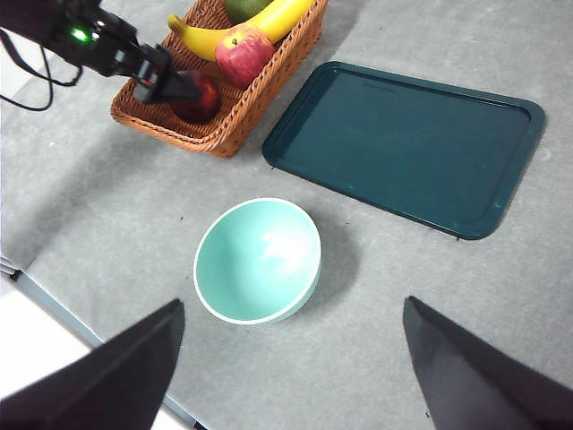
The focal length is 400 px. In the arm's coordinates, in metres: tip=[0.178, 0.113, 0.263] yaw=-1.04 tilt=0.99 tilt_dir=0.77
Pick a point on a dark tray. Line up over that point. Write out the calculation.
Dark tray: pixel (408, 142)
Going straight down, the gripper lands at: (394, 413)
Gap right in the image: about 0.049 m
Gap up in the image: about 0.255 m
Image right, in the arm's axes = (cos(yaw), sin(yaw)) = (cos(-1.04), sin(-1.04)) = (0.506, -0.862)
Image up, in the arm's axes = (-sin(yaw), cos(yaw)) = (0.862, 0.506)
Move = gap right * image right + gap up * image up = 0.049 * (0.506, -0.862) + 0.255 * (0.862, 0.506) = (0.245, 0.087) m
Goal = tip + move = (0.178, 0.113) + (0.245, 0.087) = (0.423, 0.200) m
Distance to move = sqrt(0.245^2 + 0.087^2) = 0.260 m
Lined up before moving (within 0.02 m)? 0.260 >= 0.02, so no
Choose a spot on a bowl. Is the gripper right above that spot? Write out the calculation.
Bowl: pixel (257, 260)
Going straight down, the gripper lands at: (394, 413)
Gap right in the image: about -0.119 m
Gap up in the image: about 0.144 m
Image right, in the arm's axes = (cos(yaw), sin(yaw)) = (cos(-1.04), sin(-1.04)) = (0.506, -0.862)
Image up, in the arm's axes = (-sin(yaw), cos(yaw)) = (0.862, 0.506)
Move = gap right * image right + gap up * image up = -0.119 * (0.506, -0.862) + 0.144 * (0.862, 0.506) = (0.064, 0.175) m
Goal = tip + move = (0.178, 0.113) + (0.064, 0.175) = (0.242, 0.288) m
Distance to move = sqrt(0.064^2 + 0.175^2) = 0.186 m
Lined up (within 0.02 m)? 0.186 >= 0.02, so no
